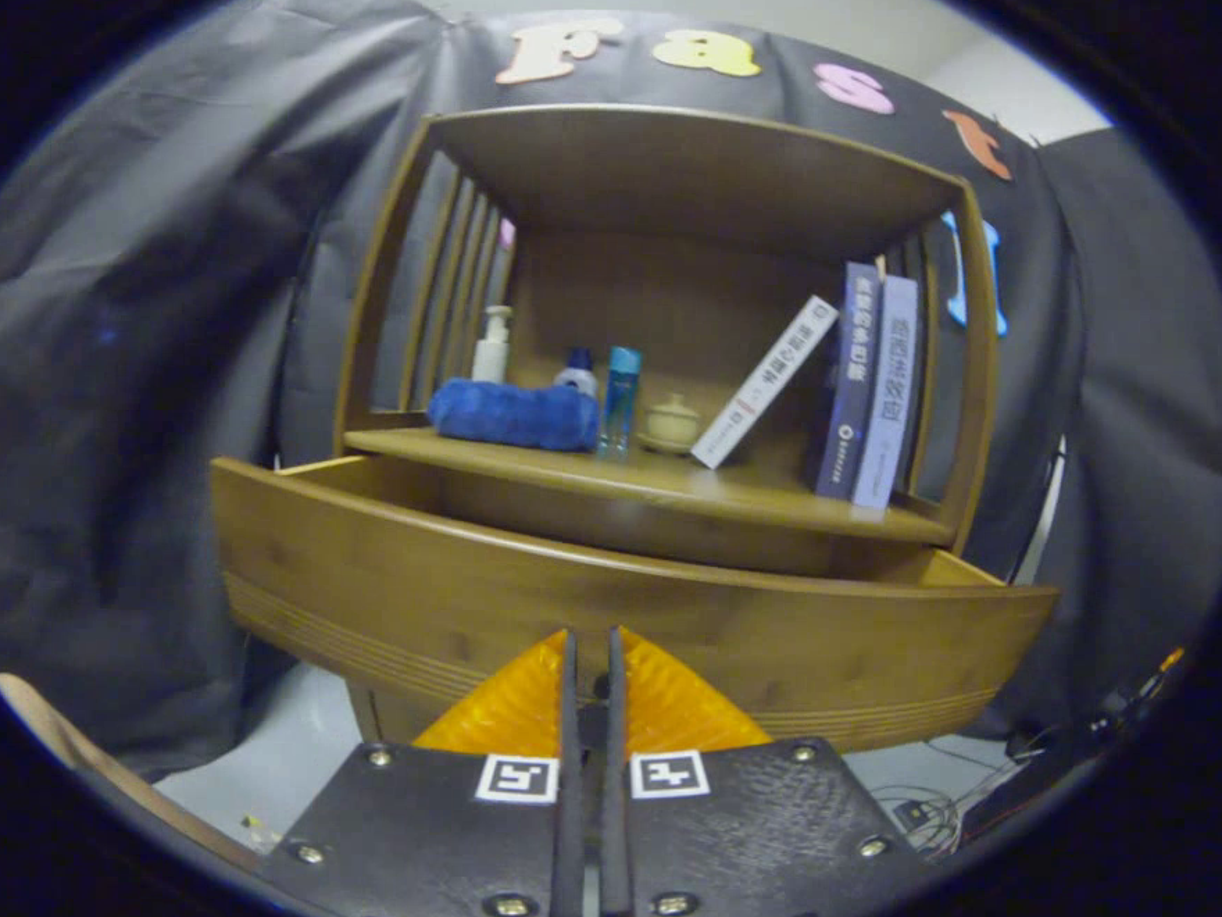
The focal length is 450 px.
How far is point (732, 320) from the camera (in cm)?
61.3
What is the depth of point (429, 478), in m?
0.444
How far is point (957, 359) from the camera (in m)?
0.601
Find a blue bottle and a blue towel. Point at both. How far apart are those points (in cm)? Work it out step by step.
Blue bottle: at (624, 357), depth ≈ 55.4 cm
Blue towel: at (495, 413), depth ≈ 41.7 cm
Difference in the image plane ≈ 16.2 cm
Depth difference = 55.4 - 41.7 = 13.7 cm
Distance = √(difference in the image plane² + depth difference²) = √(16.2² + 13.7²) = 21.2 cm
